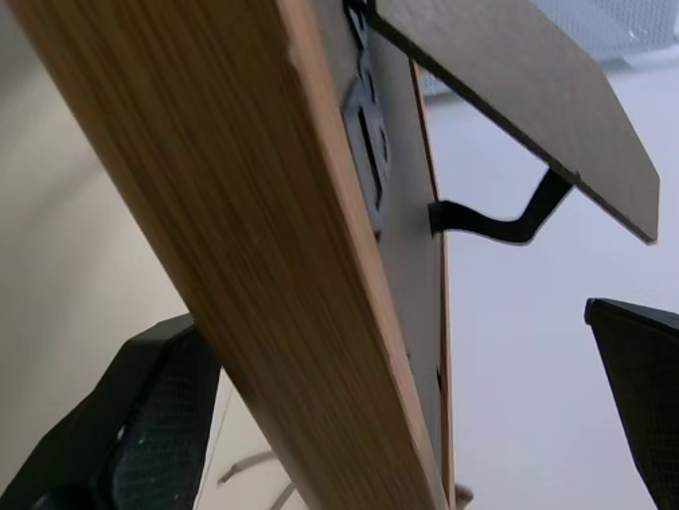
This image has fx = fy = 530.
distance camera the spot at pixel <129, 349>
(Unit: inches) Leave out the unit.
3.0

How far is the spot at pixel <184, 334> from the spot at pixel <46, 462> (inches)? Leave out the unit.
1.0

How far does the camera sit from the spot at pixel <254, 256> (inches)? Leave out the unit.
2.5

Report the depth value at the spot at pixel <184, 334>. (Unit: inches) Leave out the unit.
3.1

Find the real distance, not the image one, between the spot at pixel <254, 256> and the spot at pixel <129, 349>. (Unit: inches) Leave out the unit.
1.1

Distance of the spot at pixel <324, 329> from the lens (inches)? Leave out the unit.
2.6

